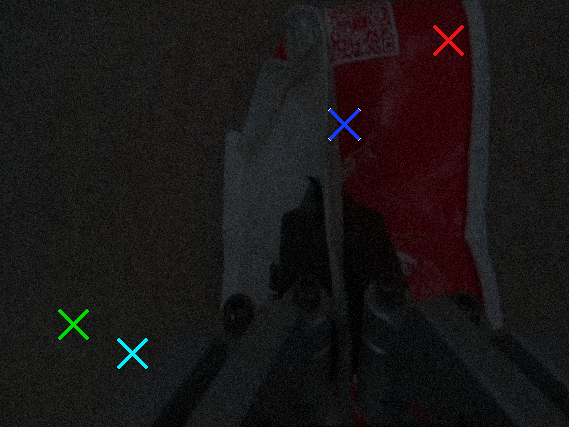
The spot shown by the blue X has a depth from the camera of 129 millimeters.
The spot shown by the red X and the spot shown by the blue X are 45 millimeters apart.
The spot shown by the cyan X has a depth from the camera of 134 millimeters.
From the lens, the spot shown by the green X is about 136 millimeters away.
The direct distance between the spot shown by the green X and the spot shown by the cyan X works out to 25 millimeters.
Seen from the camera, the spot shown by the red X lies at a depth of 125 millimeters.
